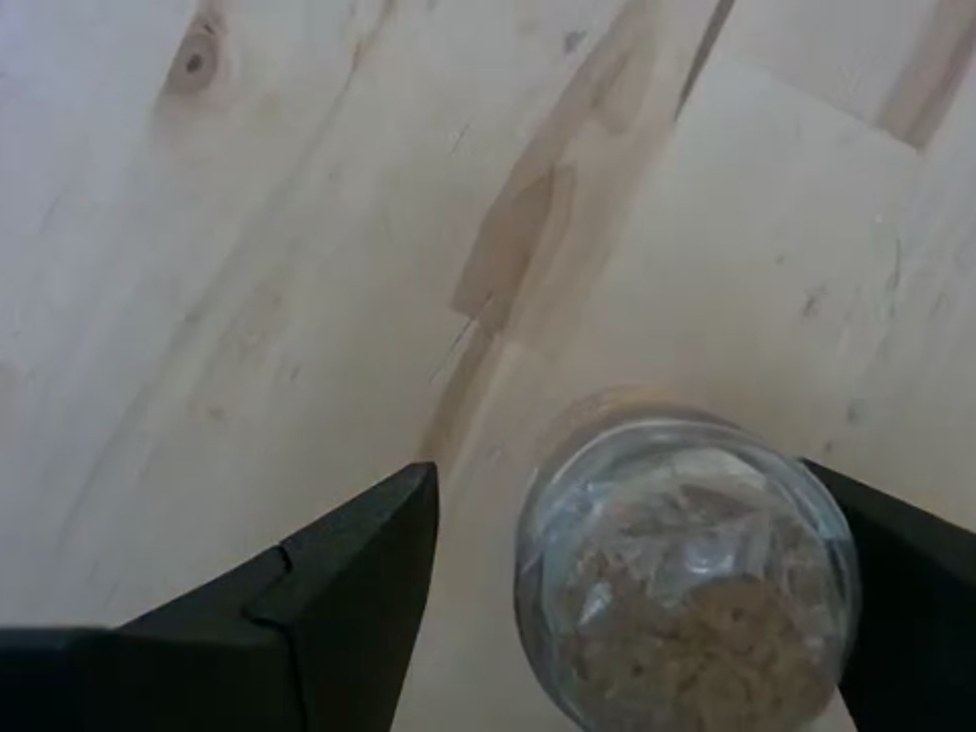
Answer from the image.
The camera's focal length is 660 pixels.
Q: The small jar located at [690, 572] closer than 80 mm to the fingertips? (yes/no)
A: yes
